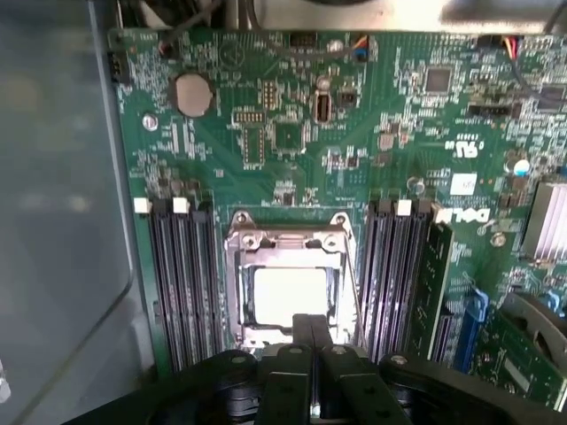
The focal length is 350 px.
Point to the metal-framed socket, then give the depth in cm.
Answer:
(240, 265), 20.5 cm

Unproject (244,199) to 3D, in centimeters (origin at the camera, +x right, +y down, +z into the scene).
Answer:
(-2.2, -0.9, 19.6)

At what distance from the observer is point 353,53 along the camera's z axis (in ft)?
0.554

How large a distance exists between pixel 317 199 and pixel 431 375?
4.65 inches

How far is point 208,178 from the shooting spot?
0.631 ft

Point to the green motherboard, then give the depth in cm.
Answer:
(292, 134), 18.3 cm

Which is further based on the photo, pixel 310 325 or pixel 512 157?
pixel 512 157

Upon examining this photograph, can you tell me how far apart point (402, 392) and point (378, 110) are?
0.438 ft

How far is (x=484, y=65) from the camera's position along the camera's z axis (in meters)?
0.170

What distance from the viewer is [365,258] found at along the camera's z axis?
0.672 feet

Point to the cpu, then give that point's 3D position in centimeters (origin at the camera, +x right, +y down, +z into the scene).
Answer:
(283,296), at (0.1, 4.7, 20.8)

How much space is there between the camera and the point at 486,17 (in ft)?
0.570

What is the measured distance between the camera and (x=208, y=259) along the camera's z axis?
0.205 m

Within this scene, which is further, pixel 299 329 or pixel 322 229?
pixel 322 229

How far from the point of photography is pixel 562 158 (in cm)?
18.5

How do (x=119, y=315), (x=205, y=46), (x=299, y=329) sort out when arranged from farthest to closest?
(x=119, y=315)
(x=205, y=46)
(x=299, y=329)

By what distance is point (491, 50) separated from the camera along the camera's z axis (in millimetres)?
166

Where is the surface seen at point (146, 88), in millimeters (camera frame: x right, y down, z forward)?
(-70, -65, 177)

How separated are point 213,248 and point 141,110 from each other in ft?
0.276

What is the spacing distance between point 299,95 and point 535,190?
141mm
